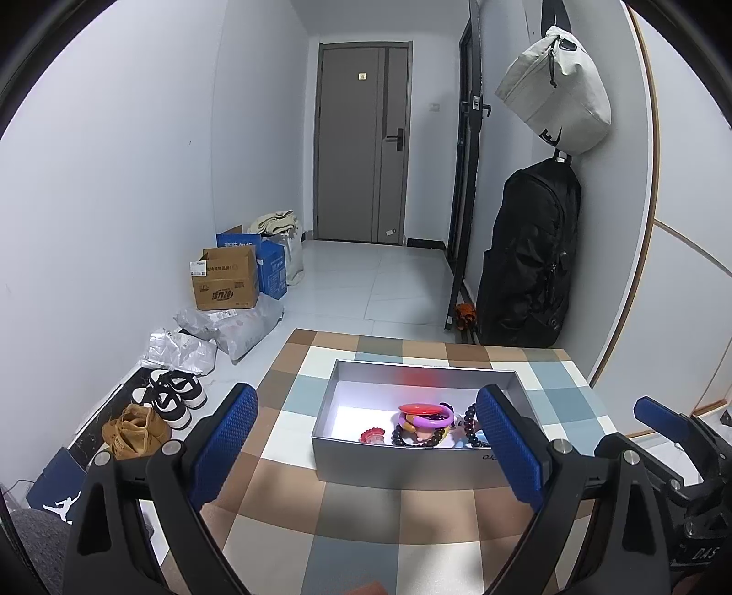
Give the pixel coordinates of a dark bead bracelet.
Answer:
(418, 440)

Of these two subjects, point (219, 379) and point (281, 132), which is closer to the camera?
point (219, 379)

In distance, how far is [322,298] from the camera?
4.908 feet

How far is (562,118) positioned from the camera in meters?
0.329

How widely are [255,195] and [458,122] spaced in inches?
70.60

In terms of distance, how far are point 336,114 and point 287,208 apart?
3.245 feet

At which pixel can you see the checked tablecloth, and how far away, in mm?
(366, 527), 169 mm

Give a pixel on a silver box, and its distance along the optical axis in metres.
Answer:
(402, 467), 0.184 metres

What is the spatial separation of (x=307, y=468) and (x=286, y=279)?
1.434 metres

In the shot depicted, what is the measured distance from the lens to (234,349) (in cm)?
94.2

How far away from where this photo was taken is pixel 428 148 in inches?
82.61

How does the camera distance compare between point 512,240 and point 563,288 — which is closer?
point 563,288

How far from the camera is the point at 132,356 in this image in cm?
73.1

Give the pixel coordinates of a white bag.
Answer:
(557, 92)

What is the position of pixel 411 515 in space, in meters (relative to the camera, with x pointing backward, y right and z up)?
(-0.178, 0.036, -0.160)

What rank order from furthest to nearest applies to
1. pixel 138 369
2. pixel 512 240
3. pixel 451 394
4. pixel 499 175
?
pixel 499 175 > pixel 138 369 > pixel 512 240 > pixel 451 394

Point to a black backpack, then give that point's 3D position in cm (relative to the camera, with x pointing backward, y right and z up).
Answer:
[530, 261], at (-47.9, 32.4, 9.9)

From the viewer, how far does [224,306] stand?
1.053m

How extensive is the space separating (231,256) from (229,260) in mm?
41

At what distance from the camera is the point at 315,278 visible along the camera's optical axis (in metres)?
1.744

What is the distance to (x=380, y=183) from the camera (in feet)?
7.567

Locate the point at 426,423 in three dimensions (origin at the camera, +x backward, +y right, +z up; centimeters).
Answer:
(-22.6, 5.3, -9.6)
